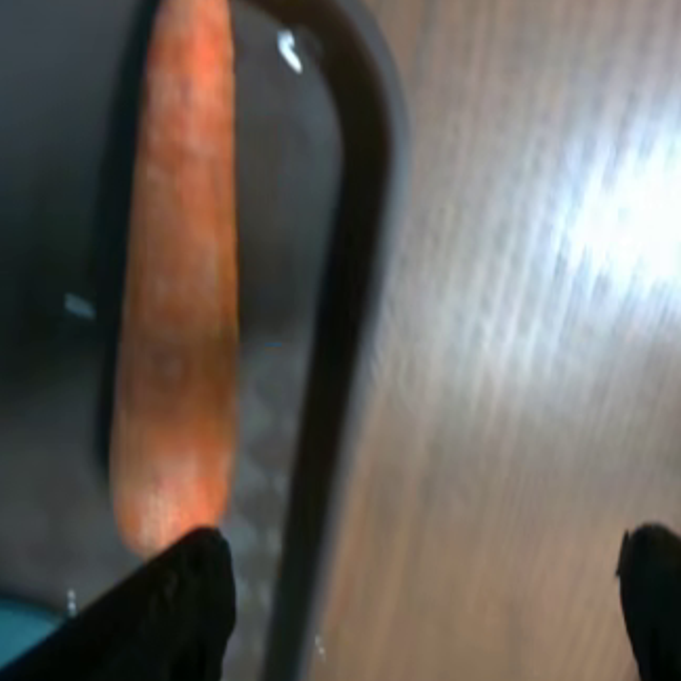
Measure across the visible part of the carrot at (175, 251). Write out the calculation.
Actual size ≈ 2.1 cm
Opposite edges: (130, 249), (234, 254)
Apparent size = √((234 - 130)² + (254 - 249)²) = 104 px
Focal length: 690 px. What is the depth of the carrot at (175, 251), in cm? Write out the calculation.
Distance from the camera = focal length × actual size / apparent size = 690 × 2.1 / 104 = 13.9 cm
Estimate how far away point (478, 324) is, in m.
0.182
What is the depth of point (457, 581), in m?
0.204
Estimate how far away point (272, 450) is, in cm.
17.9
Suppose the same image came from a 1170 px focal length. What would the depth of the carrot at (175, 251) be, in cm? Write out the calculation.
Distance from the camera = focal length × actual size / apparent size = 1170 × 2.1 / 104 = 23.6 cm
